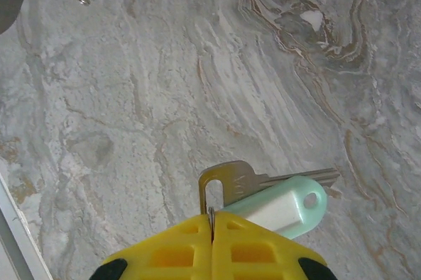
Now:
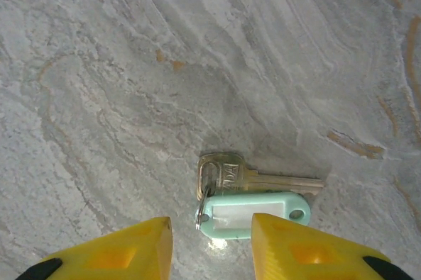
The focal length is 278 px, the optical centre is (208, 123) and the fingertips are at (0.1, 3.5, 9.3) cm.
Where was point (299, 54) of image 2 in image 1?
[296, 138]
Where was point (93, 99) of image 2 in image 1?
[188, 143]
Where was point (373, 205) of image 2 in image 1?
[339, 230]
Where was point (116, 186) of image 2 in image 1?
[186, 195]
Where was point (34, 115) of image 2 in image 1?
[153, 146]
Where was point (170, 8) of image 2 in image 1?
[237, 109]
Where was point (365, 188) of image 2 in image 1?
[333, 216]
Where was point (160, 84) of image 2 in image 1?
[226, 141]
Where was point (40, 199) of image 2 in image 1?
[135, 198]
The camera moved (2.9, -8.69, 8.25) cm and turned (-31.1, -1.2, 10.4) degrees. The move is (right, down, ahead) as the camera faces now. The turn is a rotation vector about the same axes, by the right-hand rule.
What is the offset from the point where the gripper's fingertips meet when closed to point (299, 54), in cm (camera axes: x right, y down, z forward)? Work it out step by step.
Same point in image 1: (296, 138)
Lens distortion: small
Without the rotation = (296, 138) rotated by (31.1, 1.2, -10.4) degrees = (302, -45)
Shift in y = -45 - 54 = -99 px
Pixels from centre = -45 - 123 = -168 px
Depth = (focal length · move down - pixels from centre · move ahead) / shift = (278 · (-8.69) - (-168) · 8.25) / (-99) = (-2415.82 - (-1386)) / (-99) = -1029.82 / (-99) = 10.4 cm
Right of the camera = (x - centre x) · depth / focal length = (299 - 208) · 10.4 / 278 = 3.4 cm
Down from the camera = (y - centre y) · depth / focal length = (54 - 123) · 10.4 / 278 = -2.6 cm
Offset = (right, down, depth) - fingertips = (3.4, -2.6, 10.4) - (0.1, 3.5, 9.3) = (3.3, -6.1, 1.1) cm
Between the fingers? no
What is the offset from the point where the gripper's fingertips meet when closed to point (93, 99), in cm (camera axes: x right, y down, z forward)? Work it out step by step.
Same point in image 1: (188, 143)
Lens distortion: small
Without the rotation = (188, 143) rotated by (31.1, 1.2, -10.4) degrees = (181, -14)
Shift in y = -14 - 99 = -113 px
Pixels from centre = -14 - 123 = -137 px
Depth = (focal length · move down - pixels from centre · move ahead) / shift = (278 · (-8.69) - (-137) · 8.25) / (-113) = (-2415.82 - (-1130.25)) / (-113) = -1285.57 / (-113) = 11.4 cm
Right of the camera = (x - centre x) · depth / focal length = (93 - 208) · 11.4 / 278 = -4.7 cm
Down from the camera = (y - centre y) · depth / focal length = (99 - 123) · 11.4 / 278 = -1.0 cm
Offset = (right, down, depth) - fingertips = (-4.7, -1.0, 11.4) - (0.1, 3.5, 9.3) = (-4.8, -4.5, 2.1) cm
Between the fingers? no
